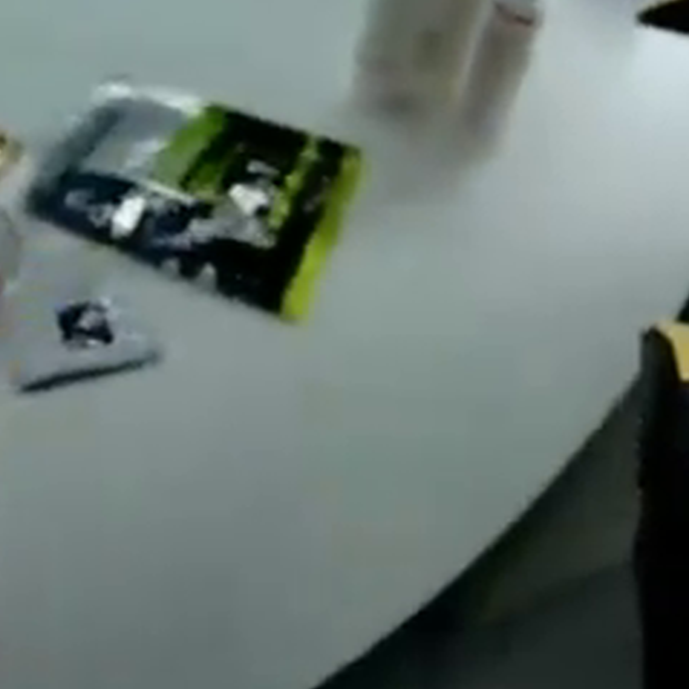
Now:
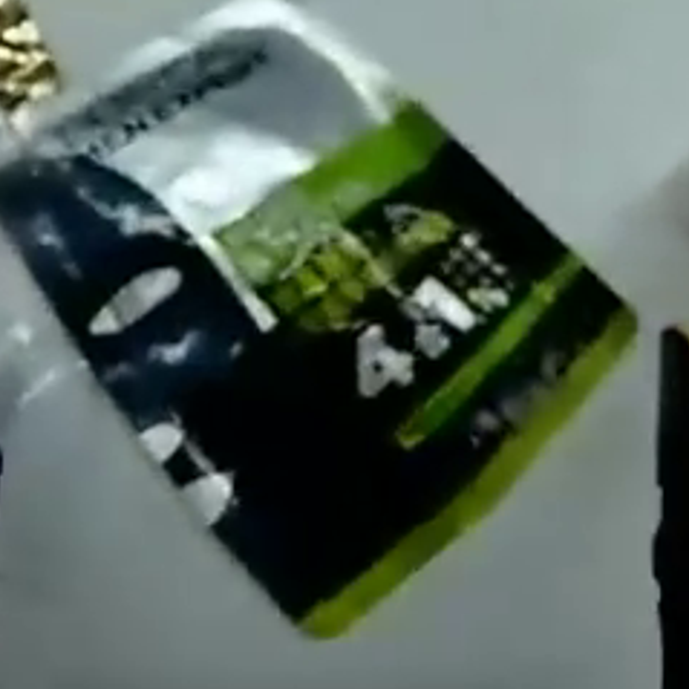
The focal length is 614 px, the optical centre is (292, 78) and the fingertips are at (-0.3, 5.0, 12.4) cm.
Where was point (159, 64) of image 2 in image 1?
[76, 126]
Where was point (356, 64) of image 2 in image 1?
[172, 98]
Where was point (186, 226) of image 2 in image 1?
[132, 183]
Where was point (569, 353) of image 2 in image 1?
[330, 178]
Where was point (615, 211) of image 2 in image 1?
[327, 117]
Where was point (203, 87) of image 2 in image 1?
[104, 129]
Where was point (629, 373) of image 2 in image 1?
[368, 179]
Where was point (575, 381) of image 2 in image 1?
[340, 188]
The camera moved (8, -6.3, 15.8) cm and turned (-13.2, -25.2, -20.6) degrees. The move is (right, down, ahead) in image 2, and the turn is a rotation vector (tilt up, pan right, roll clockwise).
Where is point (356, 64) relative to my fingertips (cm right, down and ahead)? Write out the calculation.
Same point in image 1: (172, 98)
Lens distortion: small
Corrected for the turn = (172, 98) rotated by (13.2, 25.2, 20.6) degrees = (470, -40)
Shift in x = 470 - 356 = 114 px
Pixels from centre = 470 - 292 = 178 px
Depth = (focal length * move right - pixels from centre * move ahead) / shift = (614 * 8 - 178 * 15.8) / 114 = (4912 - 2812.4) / 114 = 2099.6 / 114 = 18.4 cm
Right of the camera = (x - centre x) * depth / focal length = (356 - 292) * 18.4 / 614 = 1.9 cm
Down from the camera = (y - centre y) * depth / focal length = (64 - 78) * 18.4 / 614 = -0.4 cm
Offset = (right, down, depth) - fingertips = (1.9, -0.4, 18.4) - (-0.3, 5.0, 12.4) = (2.2, -5.4, 6.0) cm
Between the fingers? no
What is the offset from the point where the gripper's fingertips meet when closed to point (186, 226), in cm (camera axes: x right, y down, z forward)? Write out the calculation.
Same point in image 1: (132, 183)
Lens distortion: small
Corrected for the turn = (132, 183) rotated by (13.2, 25.2, 20.6) degrees = (402, 28)
Shift in x = 402 - 186 = 216 px
Pixels from centre = 402 - 292 = 110 px
Depth = (focal length * move right - pixels from centre * move ahead) / shift = (614 * 8 - 110 * 15.8) / 216 = (4912 - 1738) / 216 = 3174 / 216 = 14.7 cm
Right of the camera ≈ -2.6 cm
Down from the camera ≈ 3.7 cm
Offset = (right, down, depth) - fingertips = (-2.6, 3.7, 14.7) - (-0.3, 5.0, 12.4) = (-2.3, -1.3, 2.3) cm
Between the fingers? no
